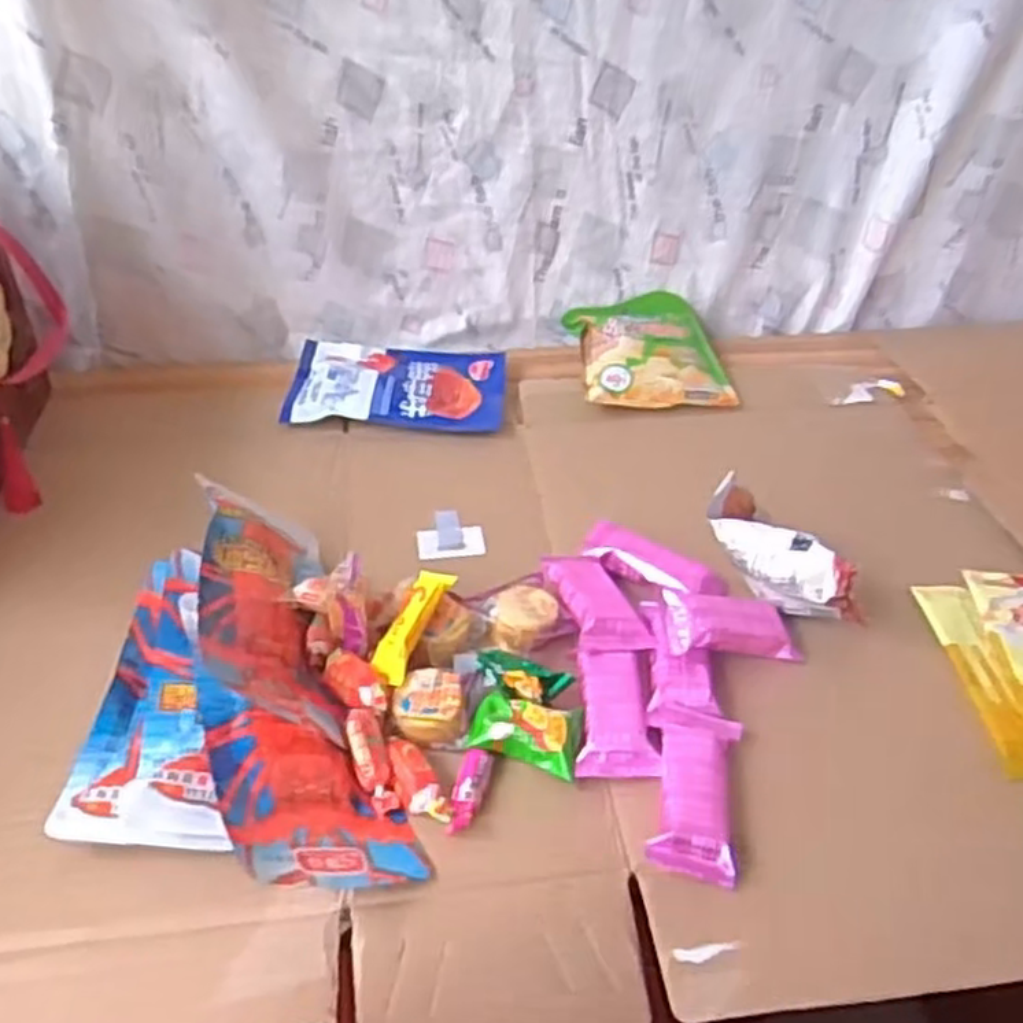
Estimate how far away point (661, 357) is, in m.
0.822
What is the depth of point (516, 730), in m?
0.516
